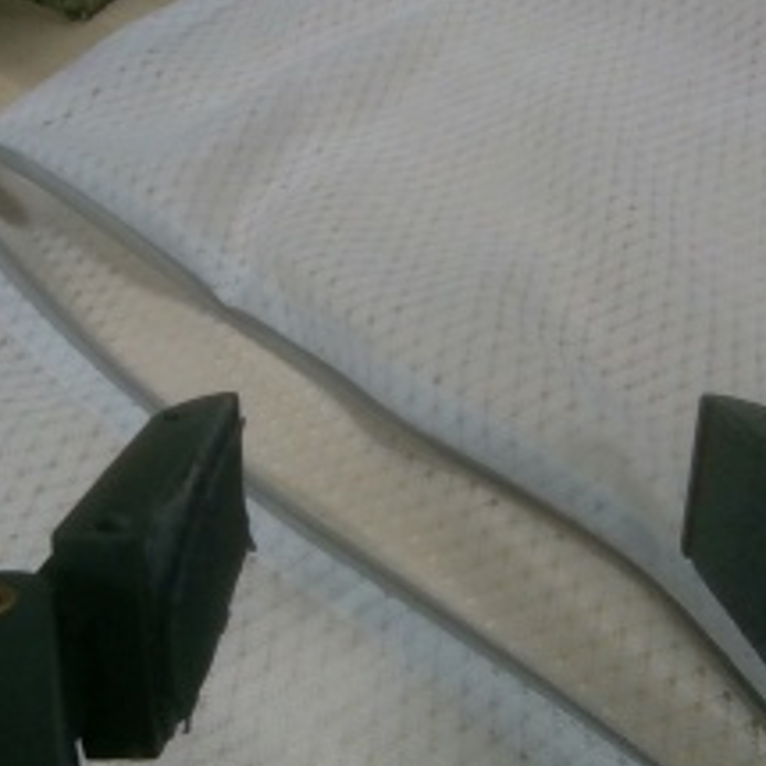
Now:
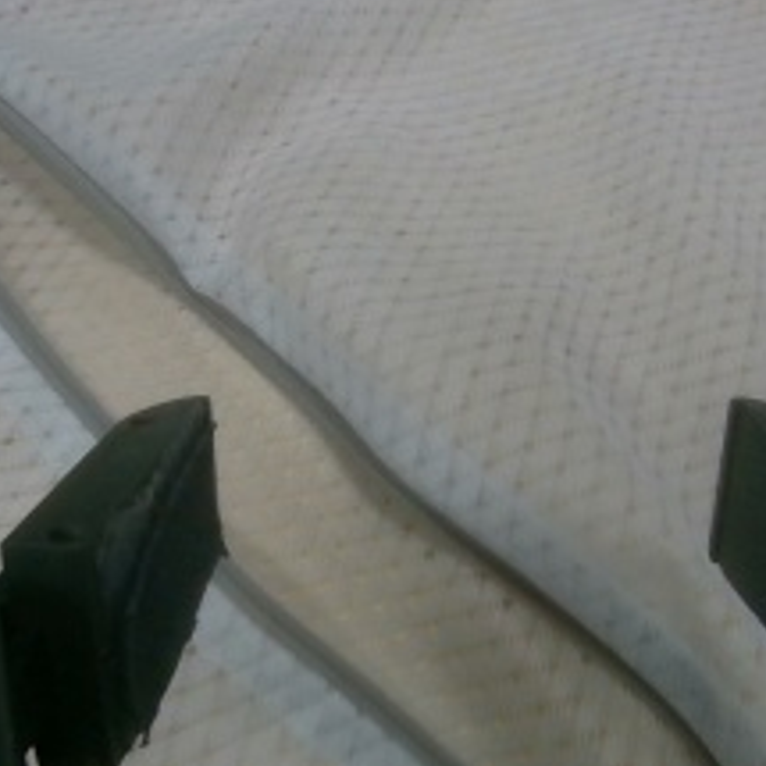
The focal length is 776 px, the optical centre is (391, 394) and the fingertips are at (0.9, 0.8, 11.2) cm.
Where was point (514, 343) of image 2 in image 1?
[475, 306]
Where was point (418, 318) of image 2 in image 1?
[400, 297]
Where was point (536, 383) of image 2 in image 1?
[498, 336]
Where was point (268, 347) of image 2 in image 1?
[287, 339]
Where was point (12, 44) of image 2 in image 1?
[64, 140]
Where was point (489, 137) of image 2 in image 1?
[447, 160]
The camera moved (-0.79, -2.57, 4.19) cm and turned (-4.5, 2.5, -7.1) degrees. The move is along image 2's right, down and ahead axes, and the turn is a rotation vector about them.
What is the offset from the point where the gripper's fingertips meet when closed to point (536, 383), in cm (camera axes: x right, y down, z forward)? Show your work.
In image 1: (498, 336)
Lens distortion: small
Without the rotation = (498, 336) rotated by (4.5, -2.5, 7.1) degrees = (475, 287)
Disparity in y = 287 - 383 = -96 px
Pixels from centre = 287 - 394 = -107 px
Depth = (focal length * move down - pixels from centre * move ahead) / disparity = (776 * (-2.57) - (-107) * 4.19) / (-96) = (-1994.32 - (-448.33)) / (-96) = -1545.99 / (-96) = 16.1 cm
Right of the camera = (x - centre x) * depth / focal length = (536 - 391) * 16.1 / 776 = 3.0 cm
Down from the camera = (y - centre y) * depth / focal length = (383 - 394) * 16.1 / 776 = -0.2 cm
From the fingertips = (right, down, depth) - fingertips = (3.0, -0.2, 16.1) - (0.9, 0.8, 11.2) = (2.1, -1.0, 4.9) cm
Is that point where the fingertips would close? no
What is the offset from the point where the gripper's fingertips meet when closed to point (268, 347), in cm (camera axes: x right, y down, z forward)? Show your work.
In image 1: (287, 339)
Lens distortion: small
Without the rotation = (287, 339) rotated by (4.5, -2.5, 7.1) degrees = (263, 262)
Disparity in y = 262 - 347 = -85 px
Pixels from centre = 262 - 394 = -132 px
Depth = (focal length * move down - pixels from centre * move ahead) / disparity = (776 * (-2.57) - (-132) * 4.19) / (-85) = (-1994.32 - (-553.08)) / (-85) = -1441.24 / (-85) = 17.0 cm
Right of the camera = (x - centre x) * depth / focal length = (268 - 391) * 17.0 / 776 = -2.7 cm
Down from the camera = (y - centre y) * depth / focal length = (347 - 394) * 17.0 / 776 = -1.0 cm
From the fingertips = (right, down, depth) - fingertips = (-2.7, -1.0, 17.0) - (0.9, 0.8, 11.2) = (-3.6, -1.8, 5.8) cm
Is that point where the fingertips would close? no
